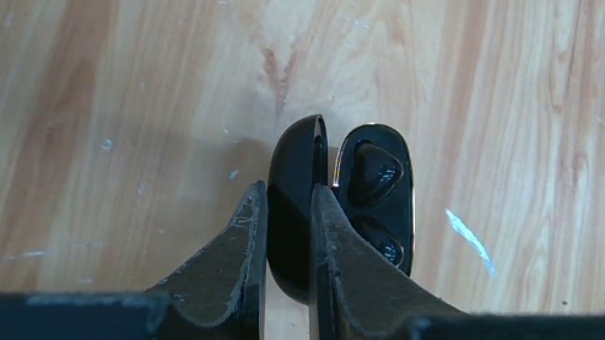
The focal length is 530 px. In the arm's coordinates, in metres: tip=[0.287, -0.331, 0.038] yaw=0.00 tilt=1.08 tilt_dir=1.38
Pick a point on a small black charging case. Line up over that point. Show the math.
Small black charging case: pixel (297, 157)
Going straight down, the gripper lands at: (291, 197)
Gap right in the picture ≈ -0.001 m
Gap up in the picture ≈ 0.010 m
Picture right, in the arm's axes = (cos(yaw), sin(yaw)) = (cos(0.00), sin(0.00)) = (1.000, 0.000)
Picture up, in the arm's axes = (-sin(yaw), cos(yaw)) = (0.000, 1.000)
Move = gap right × picture right + gap up × picture up = -0.001 × (1.000, 0.000) + 0.010 × (0.000, 1.000) = (-0.001, 0.010) m
Target = tip + move = (0.287, -0.331) + (-0.001, 0.010) = (0.286, -0.321) m
Distance to move = √((-0.001)² + 0.010²) = 0.010 m
Lined up already (within 0.02 m)? 0.010 < 0.02, so yes
